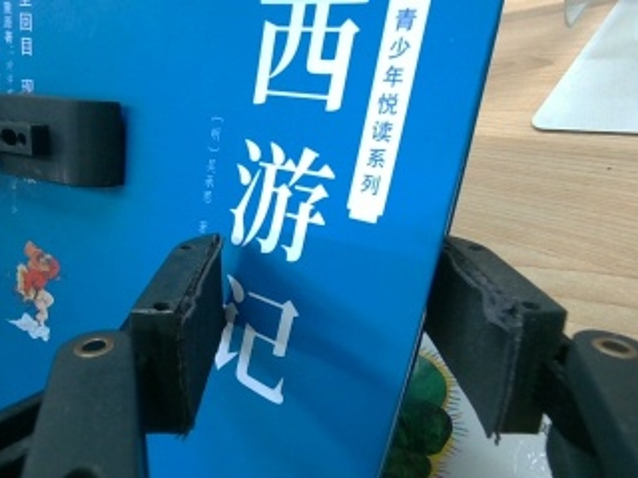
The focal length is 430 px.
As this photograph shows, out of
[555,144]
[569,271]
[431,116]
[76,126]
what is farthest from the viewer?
[555,144]

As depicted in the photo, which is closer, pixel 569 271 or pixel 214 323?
pixel 214 323

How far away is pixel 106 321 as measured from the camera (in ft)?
0.423

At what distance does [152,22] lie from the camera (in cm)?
11.6

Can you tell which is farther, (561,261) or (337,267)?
(561,261)

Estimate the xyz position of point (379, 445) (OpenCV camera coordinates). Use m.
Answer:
(0.013, 0.043, 0.091)

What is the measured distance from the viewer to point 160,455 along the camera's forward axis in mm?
126

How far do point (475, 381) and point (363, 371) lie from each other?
21 mm

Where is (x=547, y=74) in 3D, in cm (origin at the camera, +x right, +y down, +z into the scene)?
(13.8, -10.0, 27.2)

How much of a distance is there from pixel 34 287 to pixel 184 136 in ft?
0.270

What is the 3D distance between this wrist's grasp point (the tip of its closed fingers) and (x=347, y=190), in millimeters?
31

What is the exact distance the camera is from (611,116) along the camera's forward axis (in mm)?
223

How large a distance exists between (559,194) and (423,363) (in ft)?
0.351

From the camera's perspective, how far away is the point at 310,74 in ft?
0.337

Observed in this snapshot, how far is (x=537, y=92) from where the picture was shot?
0.865 feet

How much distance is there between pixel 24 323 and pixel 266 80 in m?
0.130

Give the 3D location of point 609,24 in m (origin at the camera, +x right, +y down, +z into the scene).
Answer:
(0.176, -0.131, 0.275)

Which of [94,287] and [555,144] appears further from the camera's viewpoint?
[555,144]

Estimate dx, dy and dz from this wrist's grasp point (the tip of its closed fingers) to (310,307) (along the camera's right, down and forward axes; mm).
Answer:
(-3, 6, -19)

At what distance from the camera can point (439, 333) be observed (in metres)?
0.091

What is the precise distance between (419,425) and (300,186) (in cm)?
9.7

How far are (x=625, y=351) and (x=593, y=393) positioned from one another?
0.50 inches

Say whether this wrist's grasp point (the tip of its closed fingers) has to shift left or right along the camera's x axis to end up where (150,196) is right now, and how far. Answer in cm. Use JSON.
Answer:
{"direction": "left", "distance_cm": 5.0}

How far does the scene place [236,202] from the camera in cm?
11.5

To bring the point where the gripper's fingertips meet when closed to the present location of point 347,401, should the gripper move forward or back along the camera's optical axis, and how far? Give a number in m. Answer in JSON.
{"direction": "back", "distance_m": 0.020}

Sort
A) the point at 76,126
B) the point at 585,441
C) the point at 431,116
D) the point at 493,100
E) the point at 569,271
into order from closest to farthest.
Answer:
the point at 585,441, the point at 431,116, the point at 76,126, the point at 569,271, the point at 493,100

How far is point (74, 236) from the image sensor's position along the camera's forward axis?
134mm
